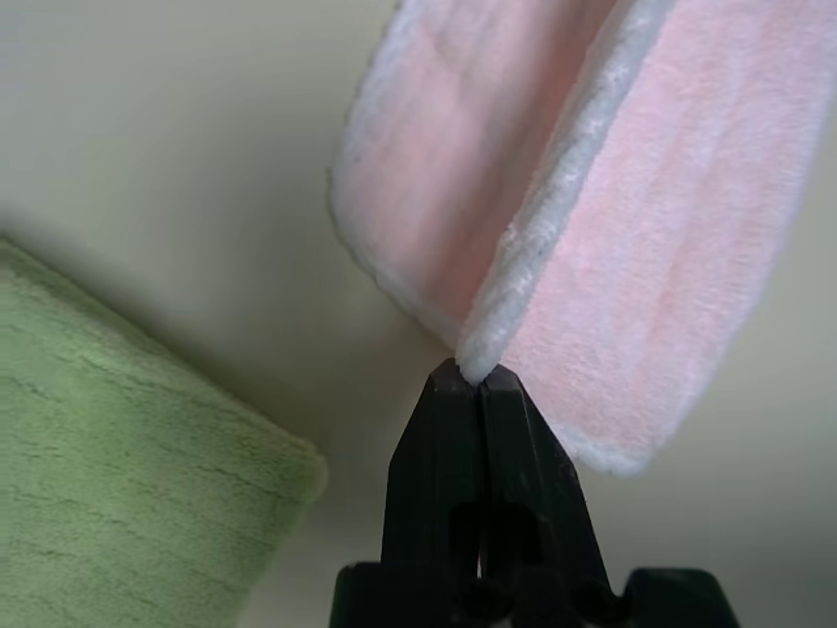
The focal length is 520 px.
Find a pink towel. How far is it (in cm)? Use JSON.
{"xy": [570, 175], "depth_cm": 11.0}
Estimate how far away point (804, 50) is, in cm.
16.2
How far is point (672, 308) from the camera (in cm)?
15.2
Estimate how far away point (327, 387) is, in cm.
17.9
